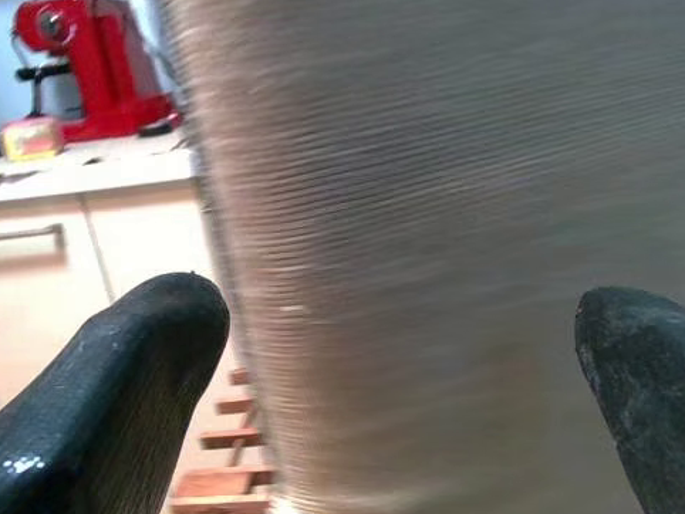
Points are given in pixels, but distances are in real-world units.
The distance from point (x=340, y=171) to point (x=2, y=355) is 100.6 cm.
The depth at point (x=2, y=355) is 93.2 cm.
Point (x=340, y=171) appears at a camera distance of 10.4 cm.
